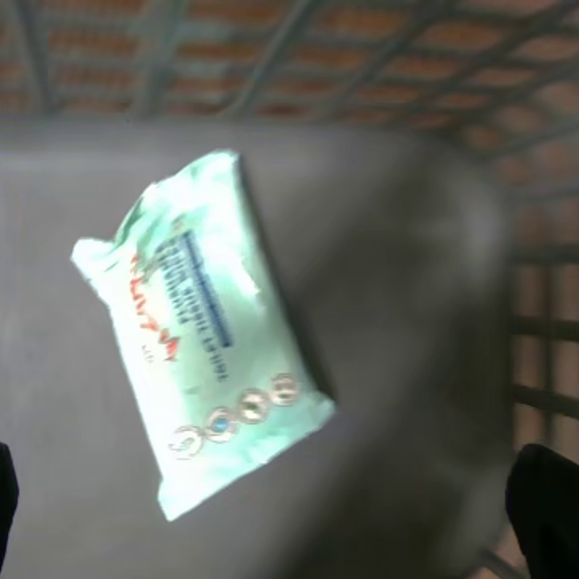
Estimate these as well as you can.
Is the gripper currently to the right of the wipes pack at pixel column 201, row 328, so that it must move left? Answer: Yes.
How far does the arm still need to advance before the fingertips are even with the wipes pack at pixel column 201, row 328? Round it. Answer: 5 in.
